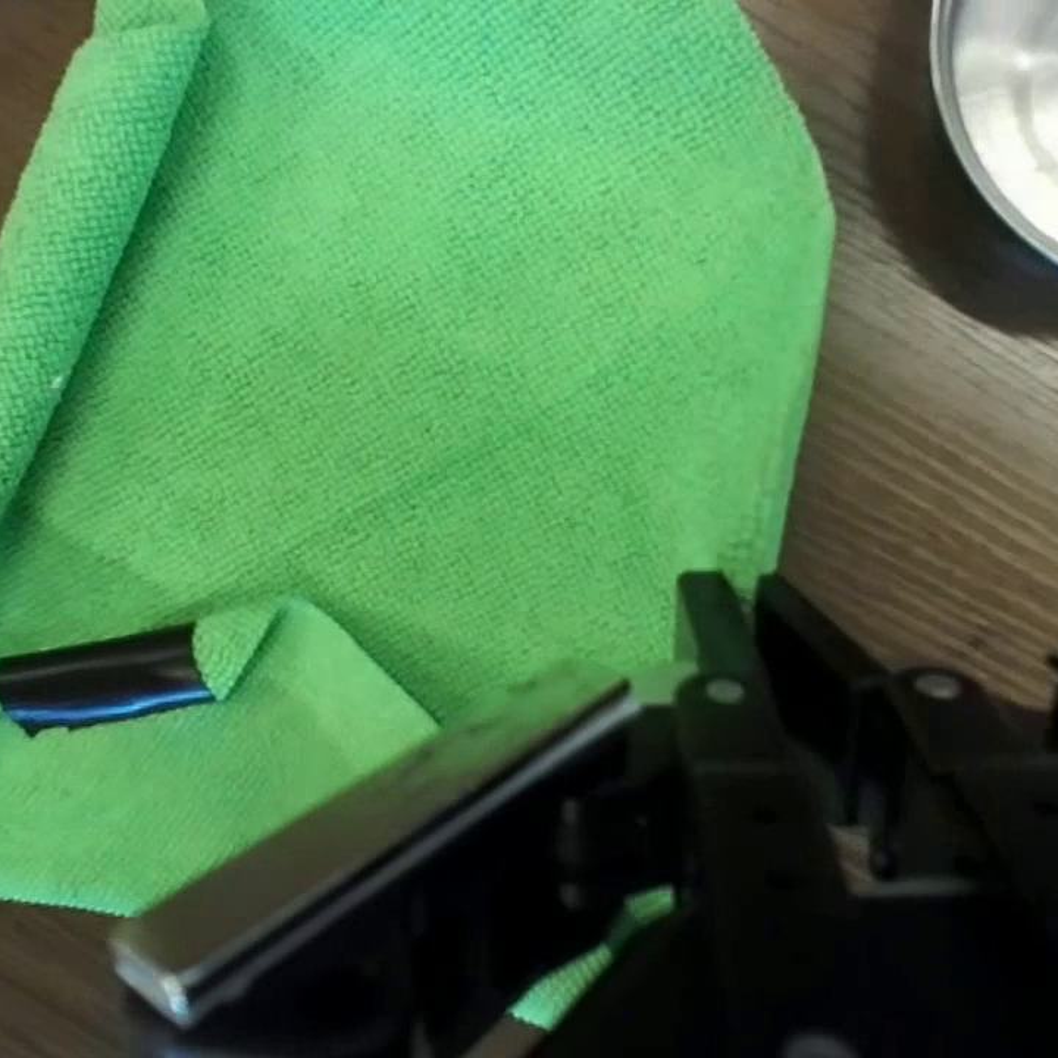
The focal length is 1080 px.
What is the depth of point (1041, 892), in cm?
8.6
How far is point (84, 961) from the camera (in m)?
0.267
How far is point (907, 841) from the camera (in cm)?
10.8
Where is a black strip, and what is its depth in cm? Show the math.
Location: (103, 676)
Edges: (95, 643), (110, 721)
Span in the image = √((110 − 95)² + (721 − 643)²) = 79 px
Actual span ≈ 1.7 cm
Depth = focal length × actual span / span in the image = 1080 × 1.7 / 79 = 23.2 cm
